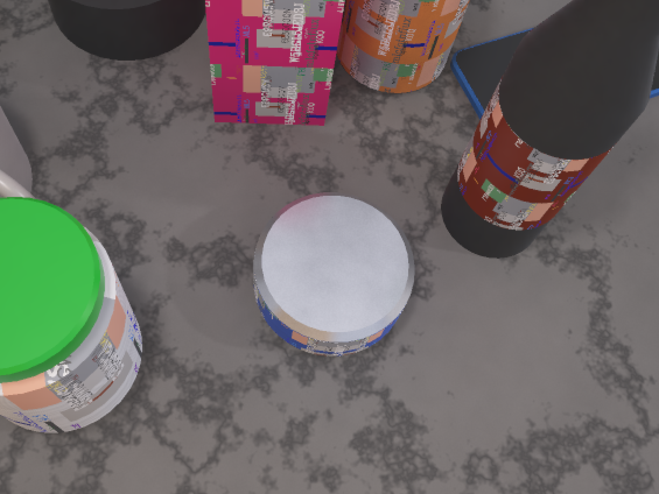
Between the can @ column 332, row 273 and the bottle @ column 584, row 71, the one that comes first in depth is the bottle.
Of the surface at column 415, row 66 and the jar @ column 23, row 313, the one with the larger depth is the surface at column 415, row 66.
Relative to the camera, the surface at column 42, row 382 sits at a depth of 297 millimetres.
Along the camera's viewing axis, the surface at column 569, row 166 is 342 millimetres out.
The surface at column 261, row 25 is at a depth of 378 millimetres.
For the surface at column 170, row 15 versus the surface at column 55, row 357, the deeper object is the surface at column 170, row 15.
The surface at column 570, row 316 appears at a camera distance of 432 millimetres.
